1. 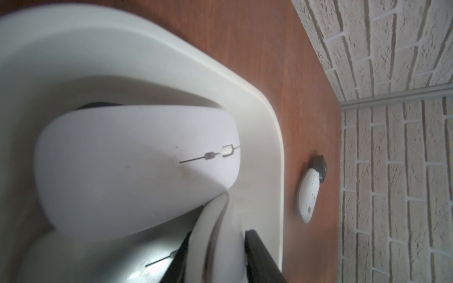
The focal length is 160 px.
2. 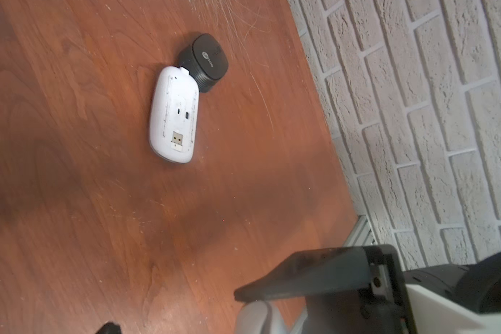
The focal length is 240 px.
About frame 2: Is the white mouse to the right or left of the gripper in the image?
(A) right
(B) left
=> B
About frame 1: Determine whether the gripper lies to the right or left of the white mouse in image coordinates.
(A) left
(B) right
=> B
